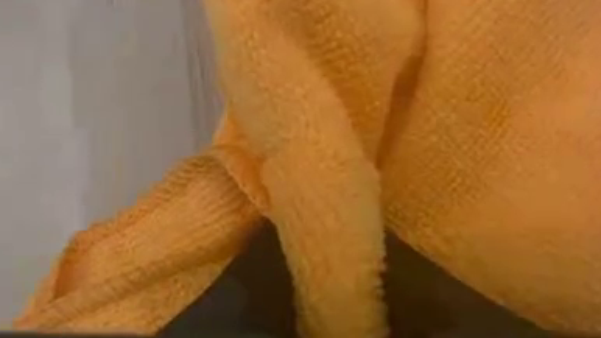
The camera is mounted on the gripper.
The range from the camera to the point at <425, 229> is 4.1 inches.
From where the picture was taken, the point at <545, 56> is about 4.1 inches away.
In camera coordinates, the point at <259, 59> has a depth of 3.6 inches.
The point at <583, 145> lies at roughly 4.0 inches from the camera.
